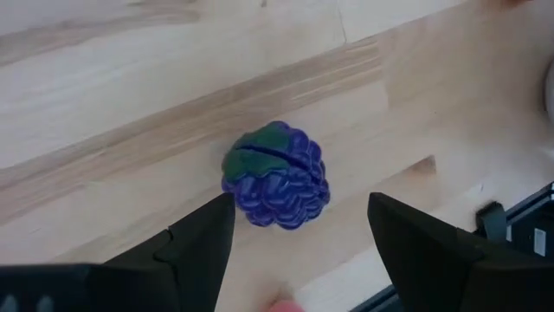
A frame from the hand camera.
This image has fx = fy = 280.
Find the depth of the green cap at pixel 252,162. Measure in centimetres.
12.5cm
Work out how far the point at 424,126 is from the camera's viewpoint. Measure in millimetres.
199mm
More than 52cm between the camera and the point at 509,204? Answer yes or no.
No
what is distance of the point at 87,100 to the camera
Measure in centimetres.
12.5cm
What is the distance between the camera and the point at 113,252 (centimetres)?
14.3cm
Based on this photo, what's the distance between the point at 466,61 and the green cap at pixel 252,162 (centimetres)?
17.9cm
